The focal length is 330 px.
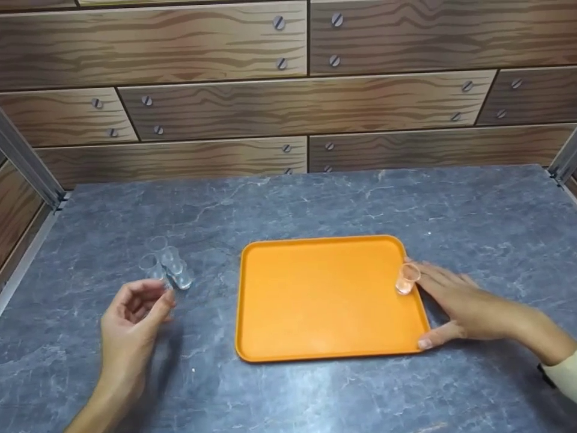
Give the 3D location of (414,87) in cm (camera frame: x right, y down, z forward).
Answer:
(24.2, -24.7, 61.5)

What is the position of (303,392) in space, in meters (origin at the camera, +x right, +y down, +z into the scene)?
(0.021, 0.251, 0.472)

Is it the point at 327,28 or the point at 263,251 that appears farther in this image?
the point at 263,251

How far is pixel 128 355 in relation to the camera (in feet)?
1.27

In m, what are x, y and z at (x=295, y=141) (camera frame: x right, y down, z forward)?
(0.016, -0.162, 0.701)

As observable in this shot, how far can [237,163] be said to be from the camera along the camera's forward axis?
0.74 metres

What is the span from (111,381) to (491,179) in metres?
0.80

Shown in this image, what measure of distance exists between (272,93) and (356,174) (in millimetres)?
270

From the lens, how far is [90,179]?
2.540 feet

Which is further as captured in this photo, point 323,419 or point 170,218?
point 170,218

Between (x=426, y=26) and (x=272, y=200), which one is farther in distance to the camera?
(x=272, y=200)

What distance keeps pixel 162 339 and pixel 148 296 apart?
10.4cm

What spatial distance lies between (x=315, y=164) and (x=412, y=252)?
288mm

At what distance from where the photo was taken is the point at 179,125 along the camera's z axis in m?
0.67

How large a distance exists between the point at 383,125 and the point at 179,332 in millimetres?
552

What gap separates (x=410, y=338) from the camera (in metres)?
0.51

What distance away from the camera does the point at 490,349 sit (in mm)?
500

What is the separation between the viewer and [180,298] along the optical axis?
577mm

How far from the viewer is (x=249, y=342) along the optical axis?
20.28 inches

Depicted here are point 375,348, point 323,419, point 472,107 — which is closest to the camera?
point 323,419

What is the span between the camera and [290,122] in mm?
664

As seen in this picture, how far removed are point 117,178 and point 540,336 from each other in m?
0.84

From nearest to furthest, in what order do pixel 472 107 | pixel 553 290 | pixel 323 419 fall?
pixel 323 419
pixel 553 290
pixel 472 107
